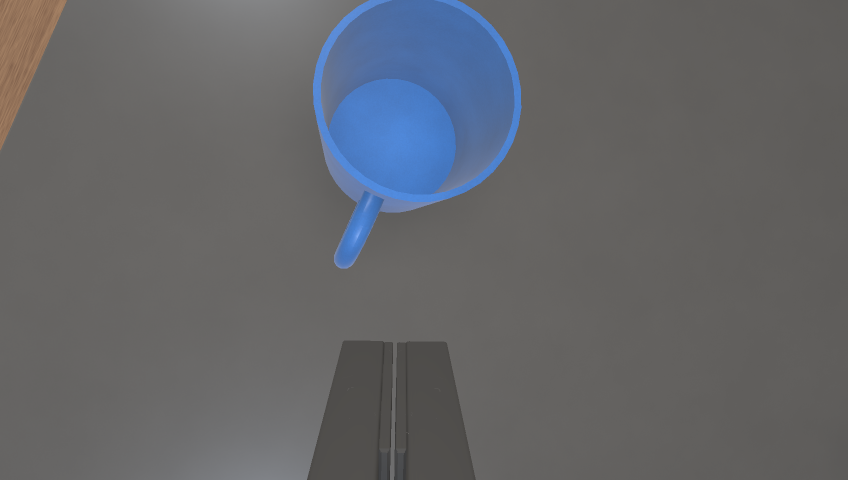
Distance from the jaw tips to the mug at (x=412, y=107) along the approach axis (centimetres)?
22.8 cm or so.
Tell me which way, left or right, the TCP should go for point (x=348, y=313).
The answer is left.
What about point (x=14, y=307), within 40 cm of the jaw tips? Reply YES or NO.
YES
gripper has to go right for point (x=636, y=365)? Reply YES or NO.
YES
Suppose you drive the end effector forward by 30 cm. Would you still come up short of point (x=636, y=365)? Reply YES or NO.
NO
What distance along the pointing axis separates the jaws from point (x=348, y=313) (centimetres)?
Still 17.5 cm.
